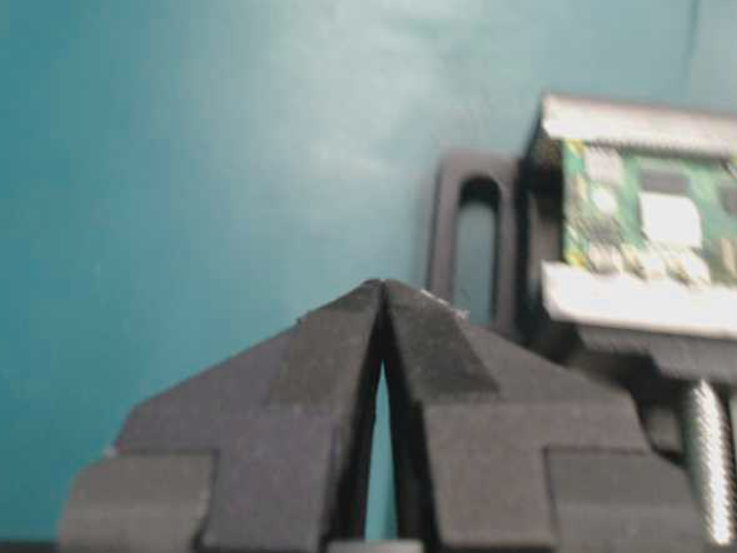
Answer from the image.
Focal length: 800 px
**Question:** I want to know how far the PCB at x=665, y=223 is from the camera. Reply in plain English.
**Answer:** Looking through the camera, the PCB at x=665, y=223 is about 10.3 inches away.

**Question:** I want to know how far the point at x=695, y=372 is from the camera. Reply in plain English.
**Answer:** Looking through the camera, the point at x=695, y=372 is about 9.5 inches away.

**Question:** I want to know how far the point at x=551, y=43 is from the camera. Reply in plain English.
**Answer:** Looking through the camera, the point at x=551, y=43 is about 15.4 inches away.

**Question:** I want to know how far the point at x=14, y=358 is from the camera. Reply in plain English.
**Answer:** Looking through the camera, the point at x=14, y=358 is about 11.1 inches away.

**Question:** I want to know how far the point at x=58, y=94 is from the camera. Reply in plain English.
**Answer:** Looking through the camera, the point at x=58, y=94 is about 13.8 inches away.

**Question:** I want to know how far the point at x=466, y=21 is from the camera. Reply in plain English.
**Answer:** Looking through the camera, the point at x=466, y=21 is about 15.6 inches away.

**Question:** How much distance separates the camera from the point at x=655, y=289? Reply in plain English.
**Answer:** The distance from the camera to the point at x=655, y=289 is 9.8 inches.

